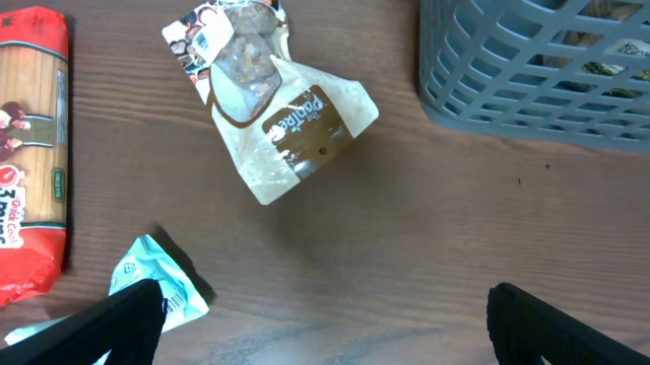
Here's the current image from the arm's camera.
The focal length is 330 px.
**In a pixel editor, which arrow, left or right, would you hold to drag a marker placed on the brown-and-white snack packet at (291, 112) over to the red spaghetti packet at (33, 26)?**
left

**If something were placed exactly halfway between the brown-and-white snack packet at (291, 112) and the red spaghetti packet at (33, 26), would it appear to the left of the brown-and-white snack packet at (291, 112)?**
yes

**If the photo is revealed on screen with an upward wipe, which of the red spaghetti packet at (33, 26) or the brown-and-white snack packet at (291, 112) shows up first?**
the brown-and-white snack packet

